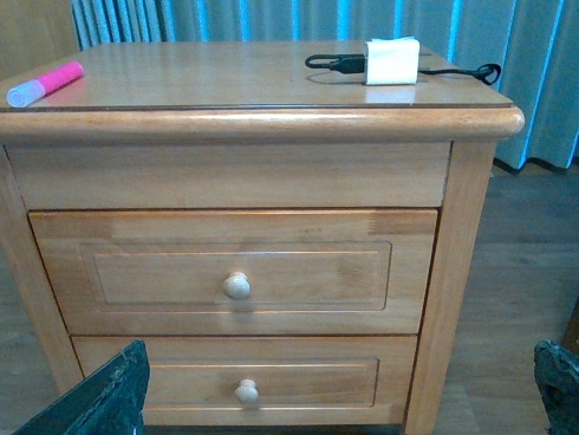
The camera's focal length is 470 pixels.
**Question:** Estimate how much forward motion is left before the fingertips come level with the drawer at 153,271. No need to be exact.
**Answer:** 30 cm forward.

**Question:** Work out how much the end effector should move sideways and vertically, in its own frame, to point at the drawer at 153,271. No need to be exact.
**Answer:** Go 15 cm to the left and 18 cm down.

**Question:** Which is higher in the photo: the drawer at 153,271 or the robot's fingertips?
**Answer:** In the photo, the drawer at 153,271 appears higher than the robot's fingertips.

